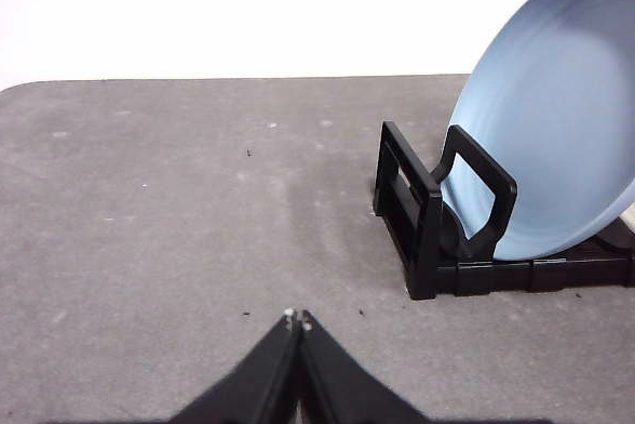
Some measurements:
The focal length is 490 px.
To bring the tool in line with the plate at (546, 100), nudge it right.
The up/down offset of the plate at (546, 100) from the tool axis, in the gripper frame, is 0.034 m up.
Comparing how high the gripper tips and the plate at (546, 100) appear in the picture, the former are lower.
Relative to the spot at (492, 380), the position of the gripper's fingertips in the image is higher.
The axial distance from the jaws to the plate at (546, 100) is 0.245 m.
